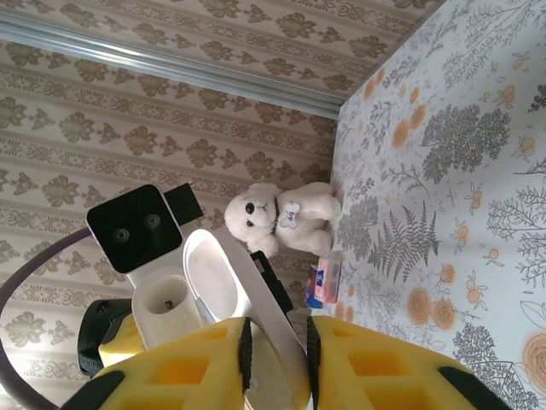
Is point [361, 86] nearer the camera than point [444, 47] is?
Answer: no
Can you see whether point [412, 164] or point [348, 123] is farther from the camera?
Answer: point [348, 123]
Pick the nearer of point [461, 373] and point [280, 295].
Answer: point [461, 373]
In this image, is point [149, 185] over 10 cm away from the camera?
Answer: yes
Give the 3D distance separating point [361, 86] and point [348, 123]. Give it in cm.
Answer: 7.5 cm
